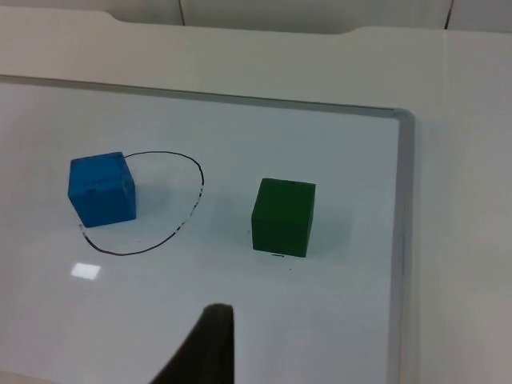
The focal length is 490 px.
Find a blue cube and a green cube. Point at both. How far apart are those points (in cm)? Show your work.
Blue cube: at (101, 190), depth ≈ 44.3 cm
Green cube: at (282, 217), depth ≈ 40.8 cm
Difference across the image ≈ 16.4 cm
Depth difference = 44.3 - 40.8 = 3.5 cm
Total distance = √(difference across the image² + depth difference²) = √(16.4² + 3.5²) = 16.8 cm
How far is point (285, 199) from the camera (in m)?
0.42
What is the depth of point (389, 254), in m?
0.44
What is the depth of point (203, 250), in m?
0.45
